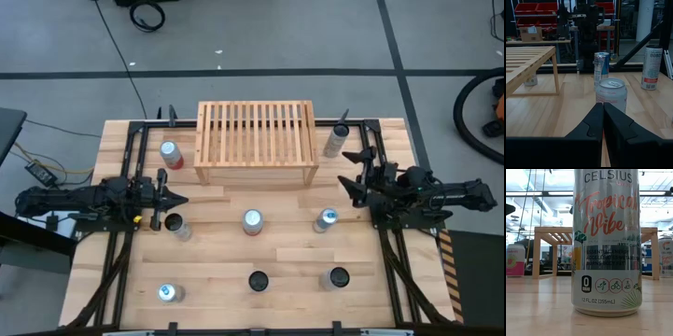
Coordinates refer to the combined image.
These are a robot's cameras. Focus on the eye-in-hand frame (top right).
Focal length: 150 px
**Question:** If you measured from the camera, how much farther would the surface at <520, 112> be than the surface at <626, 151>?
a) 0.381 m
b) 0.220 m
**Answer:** a

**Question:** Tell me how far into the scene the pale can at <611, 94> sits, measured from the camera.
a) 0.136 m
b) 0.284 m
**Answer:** b

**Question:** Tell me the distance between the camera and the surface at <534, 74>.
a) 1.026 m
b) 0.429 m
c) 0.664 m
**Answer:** c

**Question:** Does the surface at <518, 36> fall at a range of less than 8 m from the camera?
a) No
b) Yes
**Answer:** b

